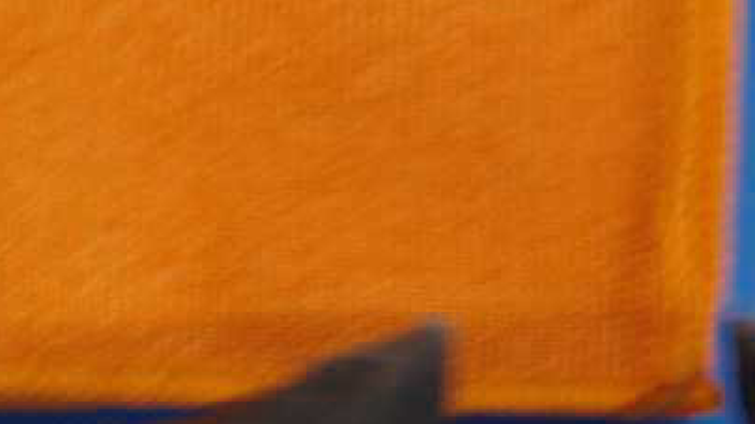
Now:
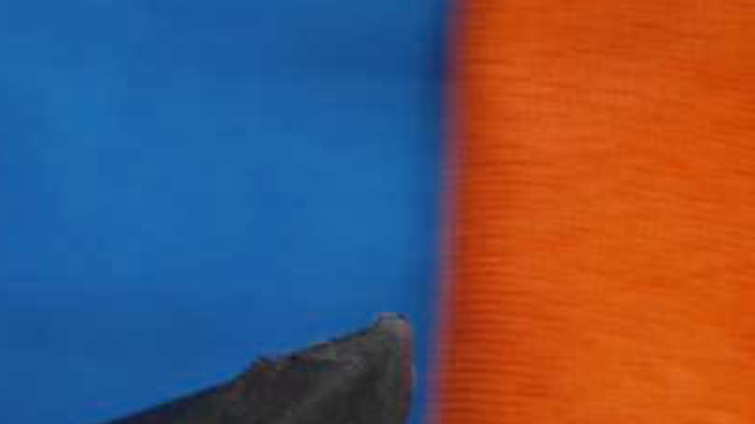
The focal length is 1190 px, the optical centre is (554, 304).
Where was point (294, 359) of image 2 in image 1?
on the gripper
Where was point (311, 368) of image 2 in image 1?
on the gripper
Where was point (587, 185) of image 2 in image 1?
out of view
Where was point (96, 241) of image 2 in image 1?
out of view
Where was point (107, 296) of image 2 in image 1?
out of view
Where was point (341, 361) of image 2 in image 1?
on the gripper
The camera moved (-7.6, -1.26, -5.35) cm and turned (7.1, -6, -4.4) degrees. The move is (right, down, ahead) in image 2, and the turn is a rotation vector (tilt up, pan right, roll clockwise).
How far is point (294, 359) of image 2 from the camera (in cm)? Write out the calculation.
In image 1: it moves with the camera, so can't triangulate
Estimated depth ≈ 13.7 cm
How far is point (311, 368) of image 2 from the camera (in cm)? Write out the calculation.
In image 1: it moves with the camera, so can't triangulate
Estimated depth ≈ 13.2 cm
